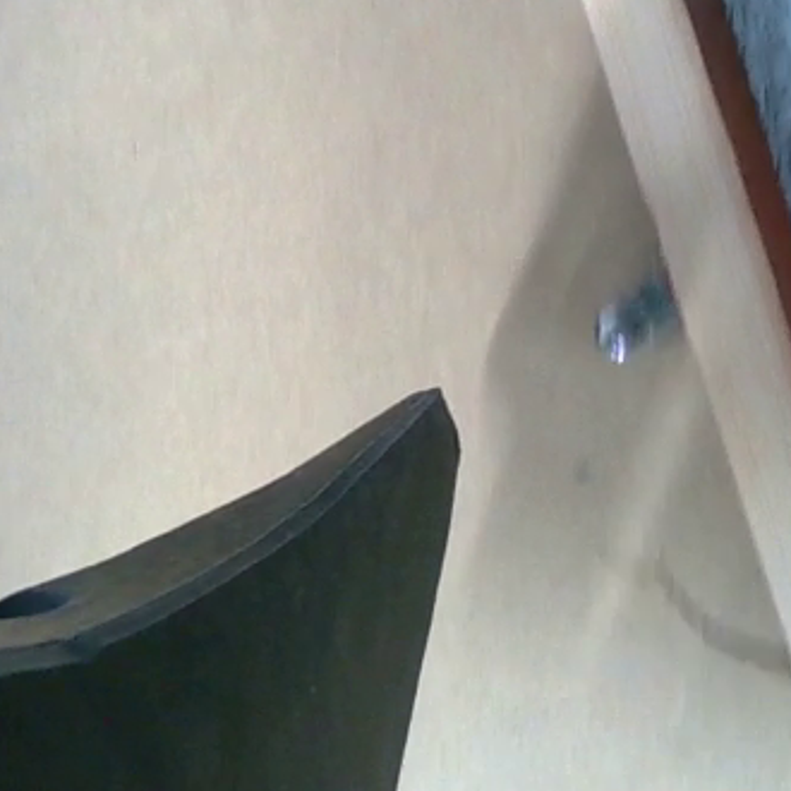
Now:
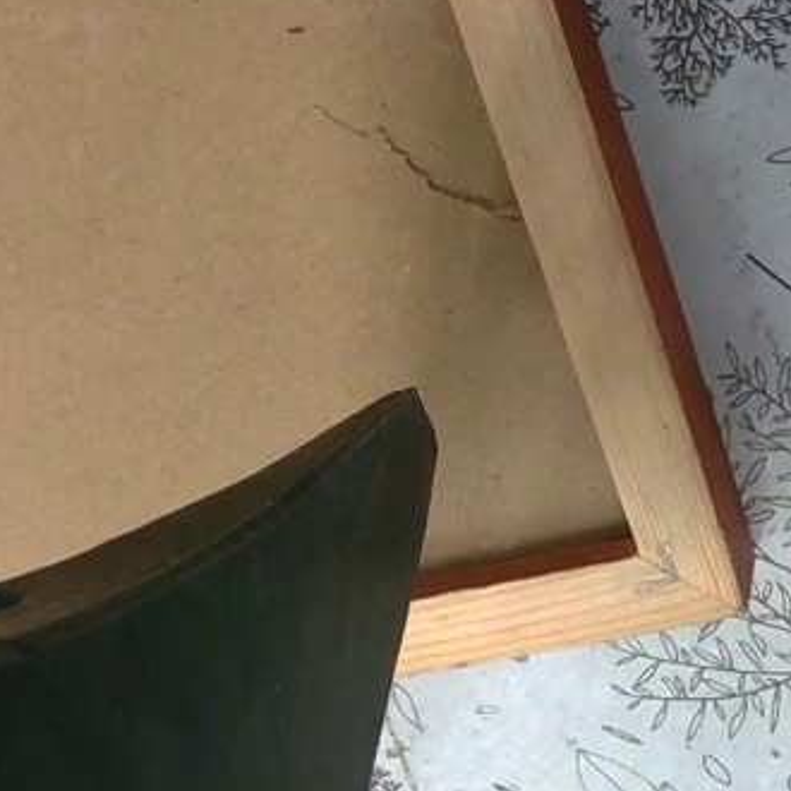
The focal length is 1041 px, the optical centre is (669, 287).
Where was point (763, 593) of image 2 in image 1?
out of view
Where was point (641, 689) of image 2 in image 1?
out of view
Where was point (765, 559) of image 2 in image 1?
out of view
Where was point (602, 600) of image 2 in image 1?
out of view
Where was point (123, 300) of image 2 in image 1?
hidden
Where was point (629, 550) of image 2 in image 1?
out of view
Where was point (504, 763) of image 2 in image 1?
out of view
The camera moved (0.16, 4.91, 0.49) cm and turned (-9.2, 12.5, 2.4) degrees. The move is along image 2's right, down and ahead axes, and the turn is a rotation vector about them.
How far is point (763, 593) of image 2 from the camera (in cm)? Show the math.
Match in image 1: out of view, so can't triangulate
Depth ≈ 18.2 cm
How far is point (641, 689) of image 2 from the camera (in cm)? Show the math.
Match in image 1: out of view, so can't triangulate
Depth ≈ 19.1 cm
